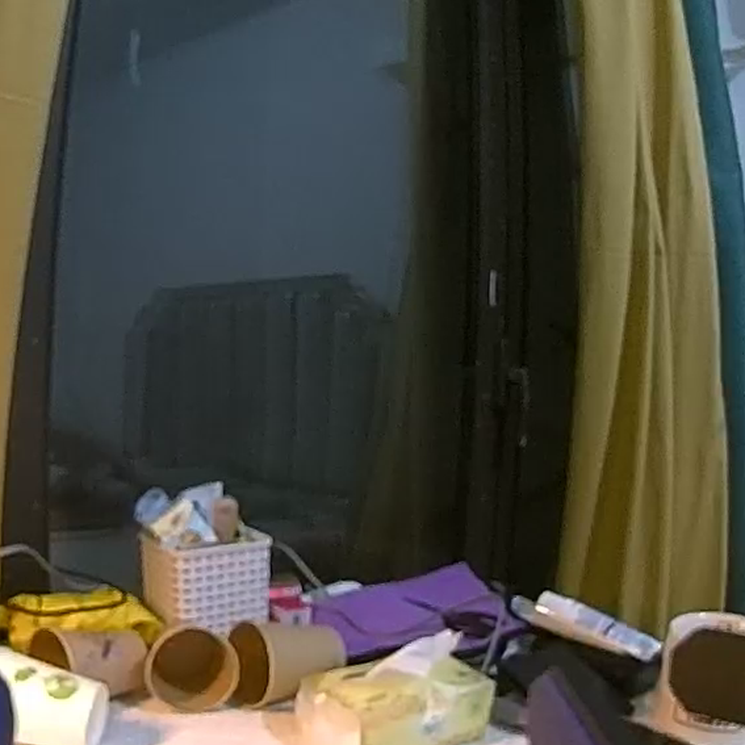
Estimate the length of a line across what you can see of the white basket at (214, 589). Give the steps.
Physical size ≈ 11.6 cm
Edges: (143, 586), (268, 579)
Apparent size = √((268 − 143)² + (586 − 579)²) = 125 px
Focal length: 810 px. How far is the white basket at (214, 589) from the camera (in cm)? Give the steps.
Depth = focal length × physical size ÷ apparent size = 810 × 11.6 ÷ 125 = 75.2 cm
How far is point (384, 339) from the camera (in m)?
1.23
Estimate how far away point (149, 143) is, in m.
0.83
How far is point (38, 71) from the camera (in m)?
0.57
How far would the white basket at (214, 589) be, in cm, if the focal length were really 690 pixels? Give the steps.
Depth = focal length × physical size ÷ apparent size = 690 × 11.6 ÷ 125 = 64.0 cm
